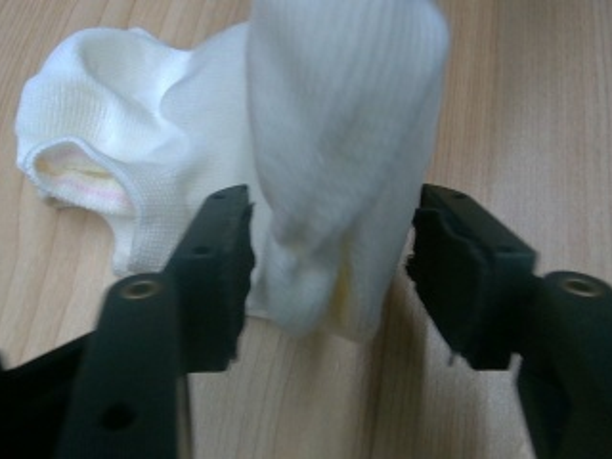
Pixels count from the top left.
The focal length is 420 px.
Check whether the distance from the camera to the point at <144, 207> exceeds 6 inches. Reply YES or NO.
NO.
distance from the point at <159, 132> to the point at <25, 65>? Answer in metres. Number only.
0.094
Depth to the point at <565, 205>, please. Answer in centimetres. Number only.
12.4
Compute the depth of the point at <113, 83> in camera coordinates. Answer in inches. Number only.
5.3
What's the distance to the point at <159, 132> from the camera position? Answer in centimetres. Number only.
12.5
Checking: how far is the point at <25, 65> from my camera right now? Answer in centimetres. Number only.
17.1
